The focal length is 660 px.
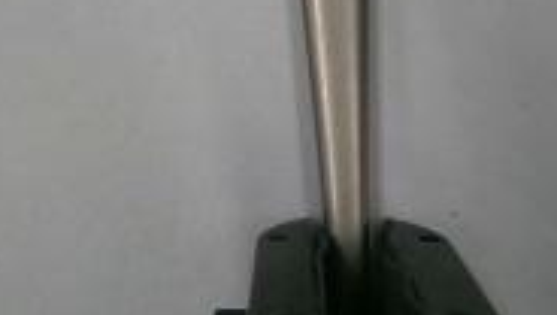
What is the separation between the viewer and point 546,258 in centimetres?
10.4

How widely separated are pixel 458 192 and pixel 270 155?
3.0 centimetres

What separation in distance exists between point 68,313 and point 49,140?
0.091ft

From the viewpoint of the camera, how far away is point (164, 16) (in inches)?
3.99

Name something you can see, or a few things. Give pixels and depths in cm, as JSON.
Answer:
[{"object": "steel utensil", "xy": [331, 74], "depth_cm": 9.7}]

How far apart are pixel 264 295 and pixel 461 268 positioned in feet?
0.08

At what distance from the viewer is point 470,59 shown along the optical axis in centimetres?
10.2

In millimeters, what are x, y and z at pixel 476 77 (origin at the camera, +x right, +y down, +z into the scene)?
(31, -12, 103)

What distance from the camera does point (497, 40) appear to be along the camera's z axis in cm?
10.2

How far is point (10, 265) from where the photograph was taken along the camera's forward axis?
0.10m

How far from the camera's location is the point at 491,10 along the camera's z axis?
102 millimetres

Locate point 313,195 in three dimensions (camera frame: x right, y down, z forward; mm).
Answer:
(5, 6, 97)

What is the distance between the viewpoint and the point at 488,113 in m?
0.10

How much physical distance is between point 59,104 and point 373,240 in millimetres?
52

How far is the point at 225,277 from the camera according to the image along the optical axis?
10.4cm
